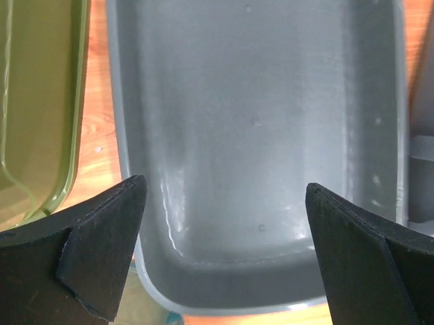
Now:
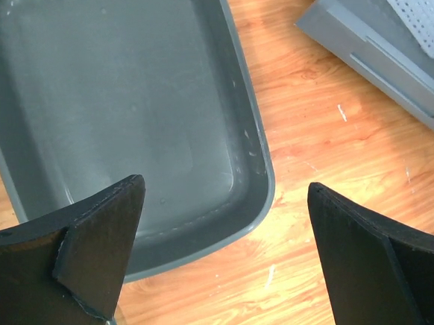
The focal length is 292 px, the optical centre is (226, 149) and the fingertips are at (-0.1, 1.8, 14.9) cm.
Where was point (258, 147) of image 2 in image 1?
[392, 201]
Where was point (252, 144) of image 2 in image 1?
[383, 194]
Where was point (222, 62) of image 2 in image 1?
[366, 91]
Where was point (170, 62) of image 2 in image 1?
[305, 79]
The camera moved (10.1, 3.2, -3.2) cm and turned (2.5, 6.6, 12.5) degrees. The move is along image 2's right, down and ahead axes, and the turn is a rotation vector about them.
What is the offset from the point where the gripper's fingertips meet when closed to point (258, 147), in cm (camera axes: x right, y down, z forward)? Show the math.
In image 1: (392, 201)
Lens distortion: small
Without the rotation = (392, 201) rotated by (-2.5, -6.6, -12.5) degrees = (359, 179)
Parallax in x = 359 - 258 = 101 px
Pixels from centre = 359 - 226 = 133 px
Depth = (focal length * move right - pixels from centre * move ahead) / parallax = (292 * 10.1 - 133 * (-3.2)) / 101 = (2949.2 - (-425.6)) / 101 = 3374.8 / 101 = 33.4 cm
Right of the camera = (x - centre x) * depth / focal length = (258 - 226) * 33.4 / 292 = 3.7 cm
Down from the camera = (y - centre y) * depth / focal length = (147 - 149) * 33.4 / 292 = -0.2 cm
From the fingertips = (right, down, depth) - fingertips = (3.7, -0.2, 33.4) - (-0.1, 1.8, 14.9) = (3.8, -2.0, 18.5) cm
Between the fingers? no
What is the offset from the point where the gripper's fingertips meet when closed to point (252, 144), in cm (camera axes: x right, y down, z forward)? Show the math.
In image 1: (383, 194)
Lens distortion: small
Without the rotation = (383, 194) rotated by (-2.5, -6.6, -12.5) degrees = (350, 174)
Parallax in x = 350 - 252 = 98 px
Pixels from centre = 350 - 226 = 124 px
Depth = (focal length * move right - pixels from centre * move ahead) / parallax = (292 * 10.1 - 124 * (-3.2)) / 98 = (2949.2 - (-396.8)) / 98 = 3346 / 98 = 34.1 cm
Right of the camera = (x - centre x) * depth / focal length = (252 - 226) * 34.1 / 292 = 3.0 cm
Down from the camera = (y - centre y) * depth / focal length = (144 - 149) * 34.1 / 292 = -0.6 cm
From the fingertips = (right, down, depth) - fingertips = (3.0, -0.6, 34.1) - (-0.1, 1.8, 14.9) = (3.1, -2.4, 19.2) cm
Between the fingers? no
